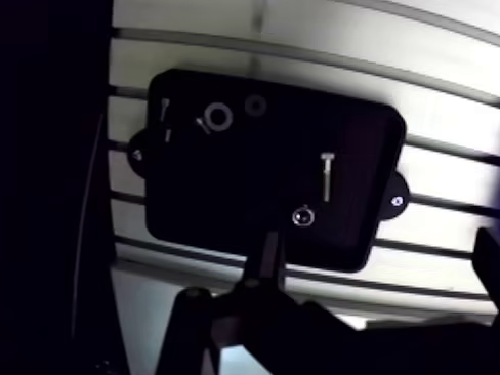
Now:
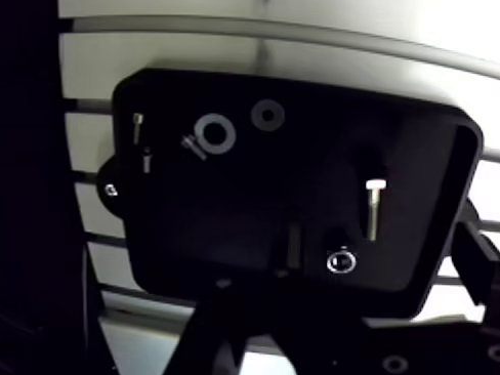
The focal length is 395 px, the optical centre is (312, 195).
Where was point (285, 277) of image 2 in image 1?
on the gripper
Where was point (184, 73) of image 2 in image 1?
[201, 73]
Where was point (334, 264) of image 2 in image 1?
[297, 218]
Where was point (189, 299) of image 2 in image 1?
[187, 244]
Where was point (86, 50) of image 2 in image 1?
[130, 51]
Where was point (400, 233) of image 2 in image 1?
[348, 198]
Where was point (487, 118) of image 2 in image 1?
[416, 115]
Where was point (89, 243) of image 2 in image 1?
[112, 200]
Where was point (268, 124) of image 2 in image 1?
[256, 112]
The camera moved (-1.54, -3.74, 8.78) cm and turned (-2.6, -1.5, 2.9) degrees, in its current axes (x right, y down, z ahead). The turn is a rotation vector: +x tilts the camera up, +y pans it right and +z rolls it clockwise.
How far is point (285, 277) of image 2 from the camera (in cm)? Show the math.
Match in image 1: it moves with the camera, so can't triangulate
Depth: about 12.9 cm
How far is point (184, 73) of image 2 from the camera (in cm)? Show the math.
Match in image 1: (201, 73)
Lens distortion: too large to triangulate
Depth: about 19.4 cm
